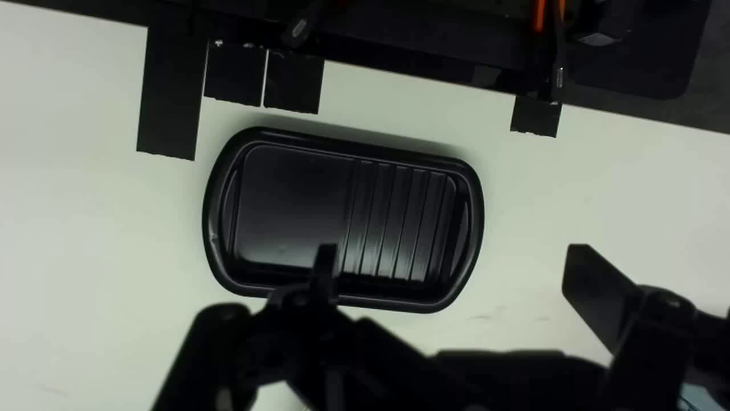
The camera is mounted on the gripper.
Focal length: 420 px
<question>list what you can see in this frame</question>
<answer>A black ribbed tray, a white tabletop, strips of black tape, black gripper parts and some dark equipment with a bit of orange along the top.</answer>
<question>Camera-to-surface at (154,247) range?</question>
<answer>Approximately 392 mm.</answer>
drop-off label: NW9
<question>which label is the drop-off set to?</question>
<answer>NW9</answer>
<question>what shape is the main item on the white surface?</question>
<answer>It's a rectangle with rounded corners.</answer>
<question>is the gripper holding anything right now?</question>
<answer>No, nothing in its grip</answer>
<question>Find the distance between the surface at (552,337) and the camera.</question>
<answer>Approximately 469 mm.</answer>
